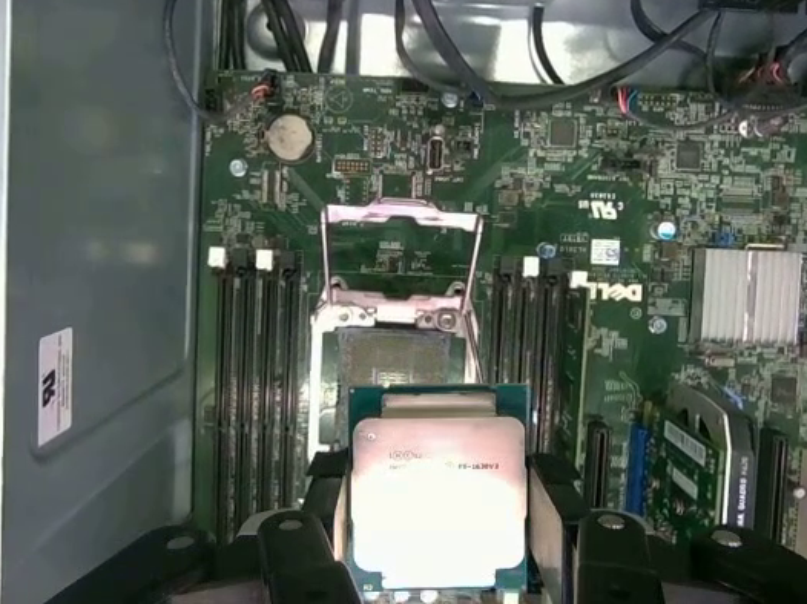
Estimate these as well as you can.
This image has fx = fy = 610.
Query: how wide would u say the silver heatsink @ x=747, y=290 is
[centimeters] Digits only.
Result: 4.7
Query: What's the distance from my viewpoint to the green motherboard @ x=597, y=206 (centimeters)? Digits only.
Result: 28.2
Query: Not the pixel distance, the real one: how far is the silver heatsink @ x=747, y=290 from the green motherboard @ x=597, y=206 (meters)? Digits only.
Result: 0.077
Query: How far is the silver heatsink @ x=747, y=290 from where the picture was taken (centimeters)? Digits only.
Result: 27.3
